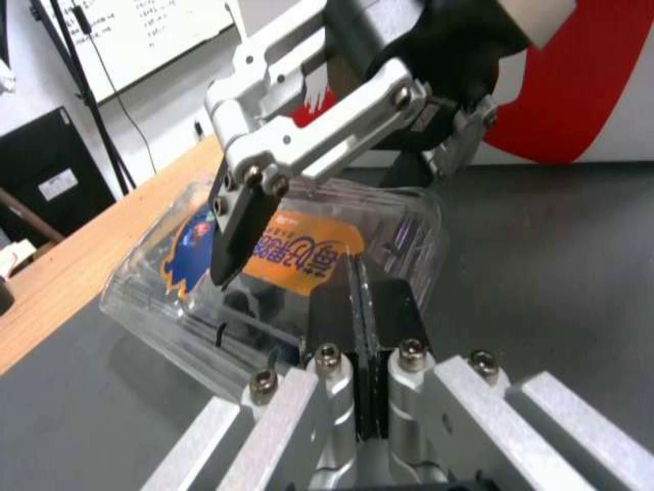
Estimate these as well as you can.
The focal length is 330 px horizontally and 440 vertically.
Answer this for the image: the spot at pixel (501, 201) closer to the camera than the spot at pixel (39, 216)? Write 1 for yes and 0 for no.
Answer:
1
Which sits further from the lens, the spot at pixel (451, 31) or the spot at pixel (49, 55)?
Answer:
spot at pixel (49, 55)
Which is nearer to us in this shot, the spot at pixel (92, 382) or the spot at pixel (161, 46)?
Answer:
spot at pixel (92, 382)
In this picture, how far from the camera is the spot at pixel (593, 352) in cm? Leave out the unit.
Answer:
11.5
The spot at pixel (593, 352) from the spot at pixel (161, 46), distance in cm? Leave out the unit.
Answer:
244.3
